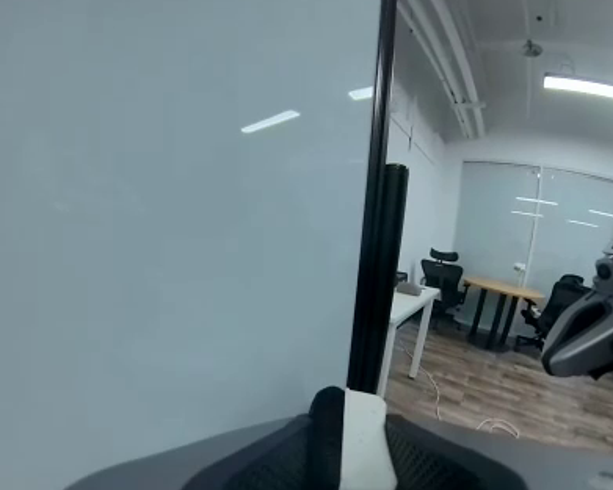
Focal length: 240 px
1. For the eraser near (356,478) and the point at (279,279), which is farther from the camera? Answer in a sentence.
Measured from the camera, the farther of the eraser near (356,478) and the point at (279,279) is the point at (279,279).
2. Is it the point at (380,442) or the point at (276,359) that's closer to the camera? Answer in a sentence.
In this photo, of the point at (380,442) and the point at (276,359), the one closer to the camera is the point at (380,442).
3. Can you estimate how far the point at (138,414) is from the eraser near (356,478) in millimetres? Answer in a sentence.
The estimated distance from the point at (138,414) to the eraser near (356,478) is 84 mm.
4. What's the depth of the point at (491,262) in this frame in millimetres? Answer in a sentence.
The point at (491,262) appears at a camera distance of 2550 mm.
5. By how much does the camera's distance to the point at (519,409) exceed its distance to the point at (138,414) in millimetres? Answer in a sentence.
The depth of the point at (519,409) exceeds that of the point at (138,414) by 996 mm.
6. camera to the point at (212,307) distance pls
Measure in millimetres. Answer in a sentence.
Measured from the camera, the point at (212,307) is 85 mm away.
